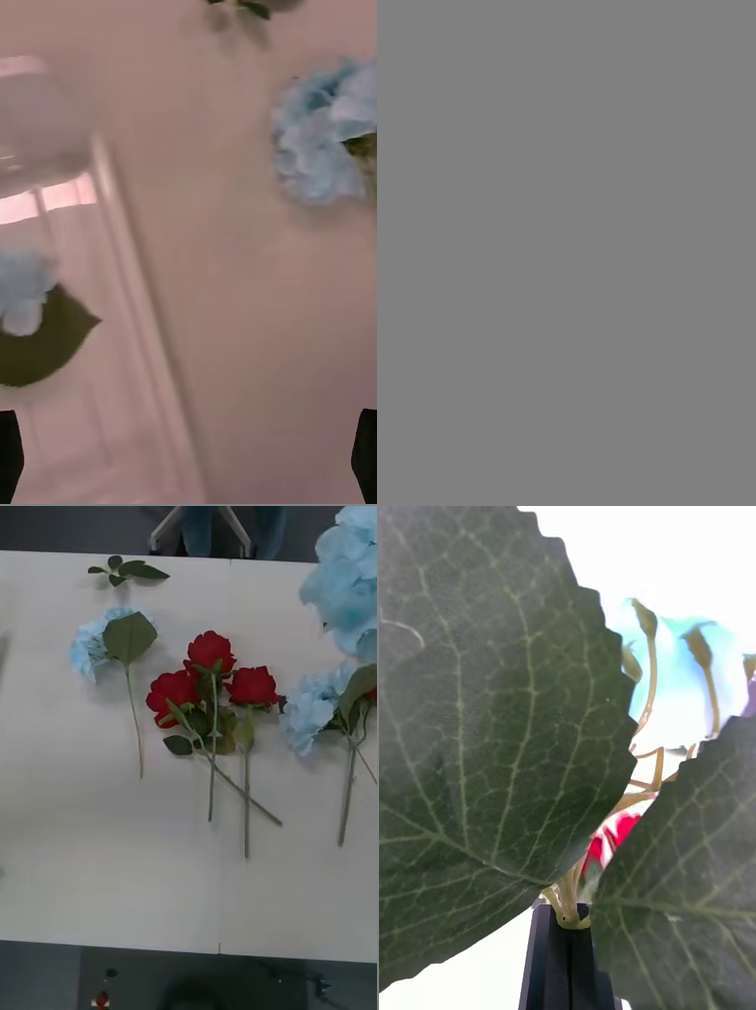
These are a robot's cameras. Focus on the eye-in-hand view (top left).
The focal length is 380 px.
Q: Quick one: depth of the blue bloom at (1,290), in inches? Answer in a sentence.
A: The blue bloom at (1,290) lies at roughly 13 inches from the camera.
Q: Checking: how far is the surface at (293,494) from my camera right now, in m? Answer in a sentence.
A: The distance from the camera to the surface at (293,494) is 0.36 meters.
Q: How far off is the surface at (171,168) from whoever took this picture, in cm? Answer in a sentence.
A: The surface at (171,168) is at a depth of 39 centimeters.
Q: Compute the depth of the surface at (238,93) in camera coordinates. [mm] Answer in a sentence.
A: Along the camera's viewing axis, the surface at (238,93) is 411 millimeters out.
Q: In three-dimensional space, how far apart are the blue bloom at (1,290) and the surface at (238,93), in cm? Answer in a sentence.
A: The surface at (238,93) lies at a distance from the blue bloom at (1,290) of about 31 centimeters.
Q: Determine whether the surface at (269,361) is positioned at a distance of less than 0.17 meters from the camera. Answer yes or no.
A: No
